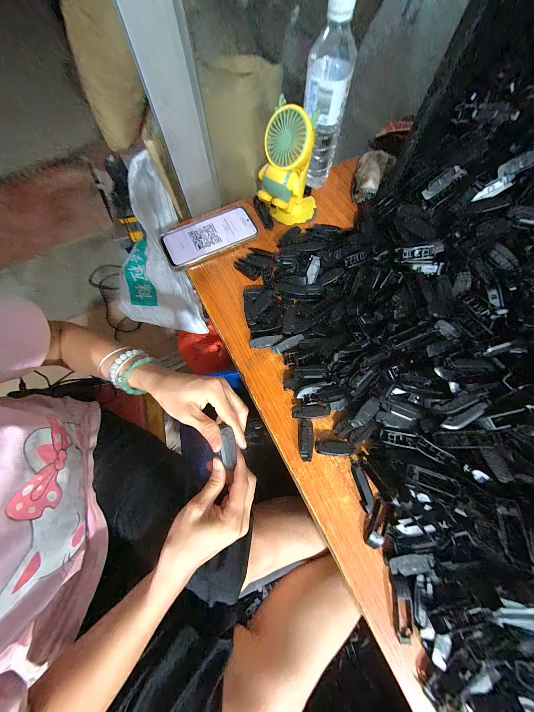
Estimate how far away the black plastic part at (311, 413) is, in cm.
30.6
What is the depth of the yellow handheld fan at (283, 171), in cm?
36.3
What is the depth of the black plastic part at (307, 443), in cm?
29.4
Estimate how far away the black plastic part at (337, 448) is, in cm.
29.1
